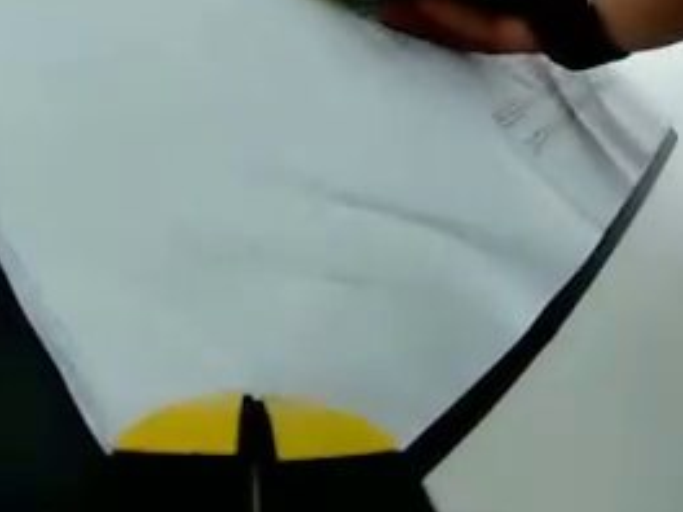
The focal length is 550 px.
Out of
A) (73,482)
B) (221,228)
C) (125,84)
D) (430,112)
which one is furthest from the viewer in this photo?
(430,112)

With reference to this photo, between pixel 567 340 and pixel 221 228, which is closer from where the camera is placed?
pixel 221 228

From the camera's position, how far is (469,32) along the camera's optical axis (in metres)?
0.234

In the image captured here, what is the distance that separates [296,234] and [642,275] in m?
0.161

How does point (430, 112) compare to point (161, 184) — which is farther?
point (430, 112)

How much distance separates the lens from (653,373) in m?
0.185

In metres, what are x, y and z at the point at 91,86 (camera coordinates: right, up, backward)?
(-0.090, 0.060, -0.176)

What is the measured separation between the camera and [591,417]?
6.47 inches

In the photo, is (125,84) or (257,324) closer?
(257,324)

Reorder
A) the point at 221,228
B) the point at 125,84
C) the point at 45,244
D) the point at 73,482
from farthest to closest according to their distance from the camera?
1. the point at 125,84
2. the point at 221,228
3. the point at 45,244
4. the point at 73,482

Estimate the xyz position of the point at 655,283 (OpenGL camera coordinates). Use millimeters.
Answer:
(143, -19, -220)

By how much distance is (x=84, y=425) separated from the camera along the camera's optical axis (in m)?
0.114

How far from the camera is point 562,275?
0.608ft

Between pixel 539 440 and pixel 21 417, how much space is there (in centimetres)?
14.1

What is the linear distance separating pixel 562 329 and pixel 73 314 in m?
0.157

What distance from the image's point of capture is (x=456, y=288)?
0.167 metres

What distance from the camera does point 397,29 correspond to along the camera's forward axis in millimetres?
258

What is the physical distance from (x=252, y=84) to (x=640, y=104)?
0.252 metres

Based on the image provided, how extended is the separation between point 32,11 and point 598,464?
28.1 cm

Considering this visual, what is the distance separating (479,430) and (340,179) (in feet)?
0.306

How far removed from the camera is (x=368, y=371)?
14.3 cm

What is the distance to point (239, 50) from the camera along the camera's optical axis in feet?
0.697

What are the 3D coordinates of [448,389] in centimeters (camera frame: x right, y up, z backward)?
(3.0, -3.7, -14.7)
